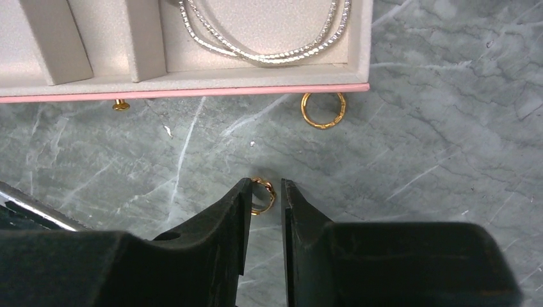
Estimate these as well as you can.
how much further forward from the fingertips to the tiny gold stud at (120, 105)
1.6 cm
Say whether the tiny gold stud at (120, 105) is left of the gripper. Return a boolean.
True
